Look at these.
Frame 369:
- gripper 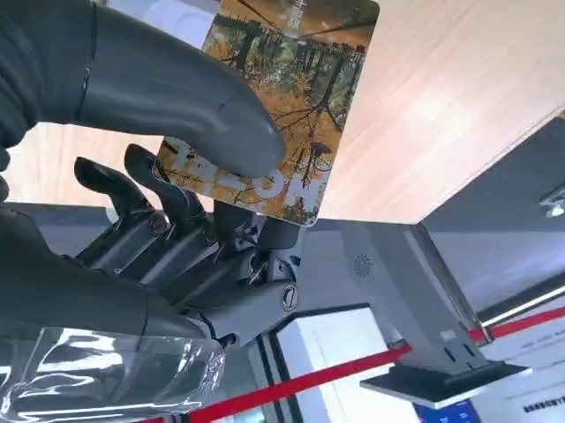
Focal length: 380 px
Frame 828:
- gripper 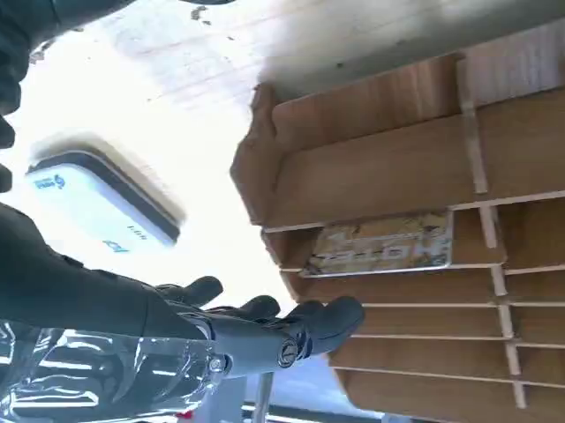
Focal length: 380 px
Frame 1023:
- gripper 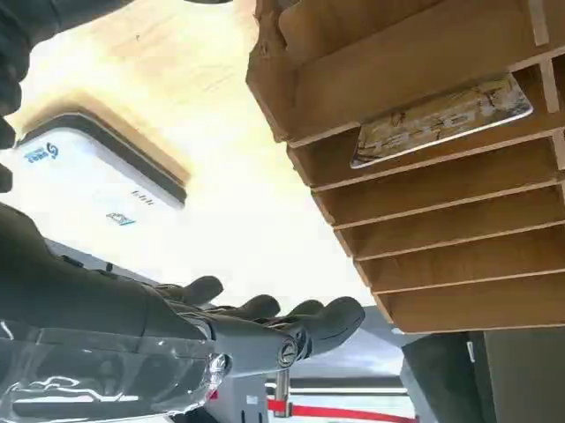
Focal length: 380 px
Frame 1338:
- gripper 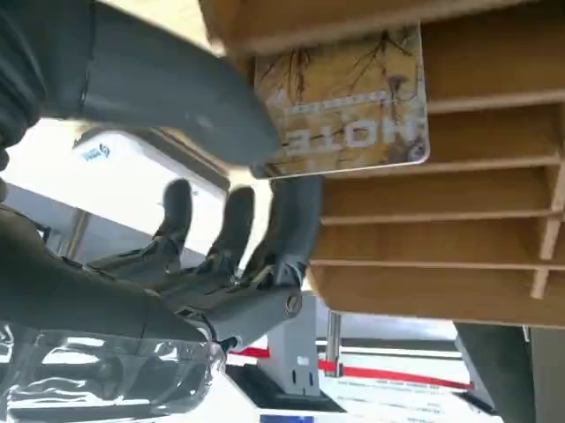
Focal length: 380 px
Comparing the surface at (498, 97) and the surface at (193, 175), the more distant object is the surface at (193, 175).
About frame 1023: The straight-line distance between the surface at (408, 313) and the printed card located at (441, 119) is fourteen centimetres.
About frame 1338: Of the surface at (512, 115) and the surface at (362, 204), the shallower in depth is the surface at (512, 115).
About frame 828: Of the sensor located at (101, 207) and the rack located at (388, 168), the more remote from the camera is the sensor.
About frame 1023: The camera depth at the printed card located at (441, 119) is thirteen centimetres.
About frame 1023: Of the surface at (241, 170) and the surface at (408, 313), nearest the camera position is the surface at (408, 313).
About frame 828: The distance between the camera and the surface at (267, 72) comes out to twenty-one centimetres.
